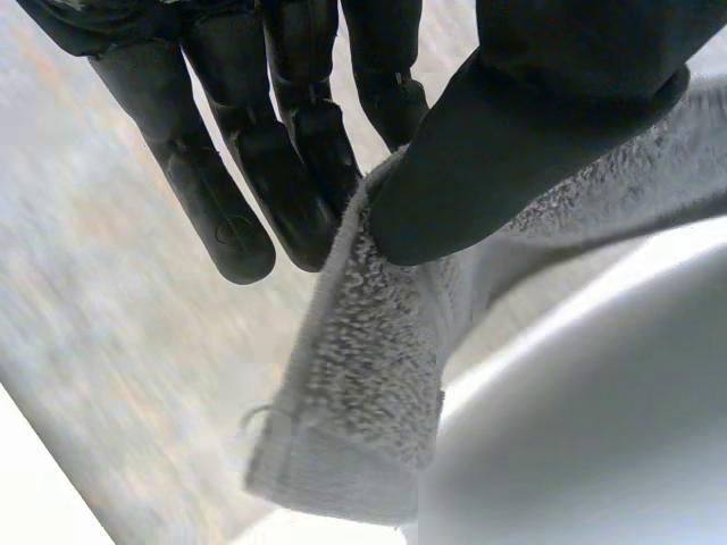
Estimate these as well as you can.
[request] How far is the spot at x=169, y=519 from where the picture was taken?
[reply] about 0.520 m
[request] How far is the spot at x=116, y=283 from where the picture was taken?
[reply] about 0.520 m
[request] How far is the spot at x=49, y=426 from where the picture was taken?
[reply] about 0.501 m
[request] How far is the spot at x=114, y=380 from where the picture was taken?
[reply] about 0.515 m
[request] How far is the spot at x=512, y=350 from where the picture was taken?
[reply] about 0.601 m
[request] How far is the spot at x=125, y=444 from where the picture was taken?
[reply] about 0.514 m
